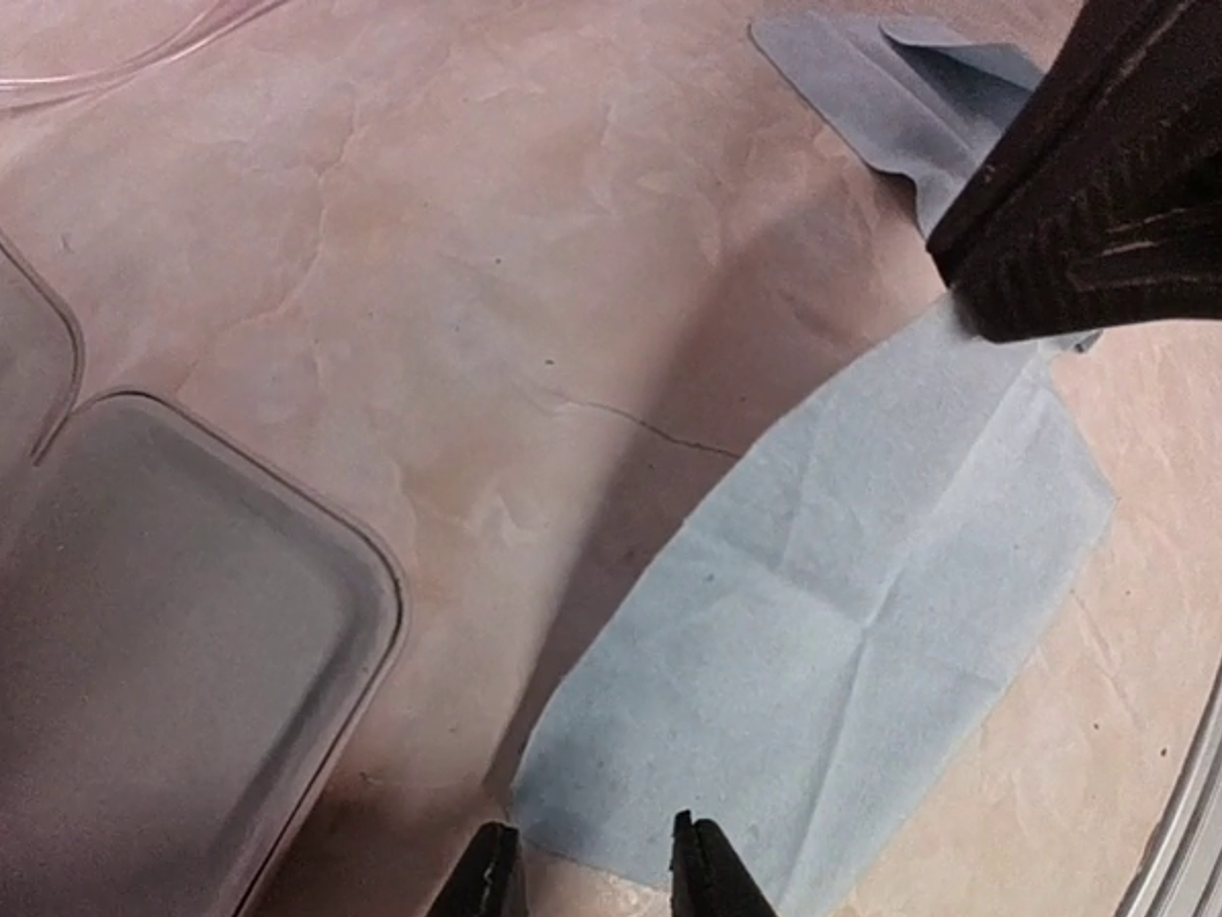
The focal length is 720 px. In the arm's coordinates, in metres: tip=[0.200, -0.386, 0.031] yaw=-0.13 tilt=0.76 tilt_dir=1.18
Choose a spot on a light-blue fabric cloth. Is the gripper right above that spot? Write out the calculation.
Light-blue fabric cloth: at (795, 670)
Going straight down, the gripper lands at: (565, 823)
Offset right in the picture ~ 0.045 m
Offset up in the picture ~ 0.026 m
Picture right, in the arm's axes = (cos(yaw), sin(yaw)) = (cos(-0.13), sin(-0.13)) = (0.992, -0.130)
Picture up, in the arm's axes = (-sin(yaw), cos(yaw)) = (0.130, 0.992)
Move = offset right * picture right + offset up * picture up = 0.045 * (0.992, -0.130) + 0.026 * (0.130, 0.992) = (0.048, 0.020) m
New position = tip + move = (0.200, -0.386) + (0.048, 0.020) = (0.248, -0.366) m
Length of the move = sqrt(0.048**2 + 0.020**2) = 0.052 m
Lined up (within 0.02 m)? 0.052 >= 0.02, so no
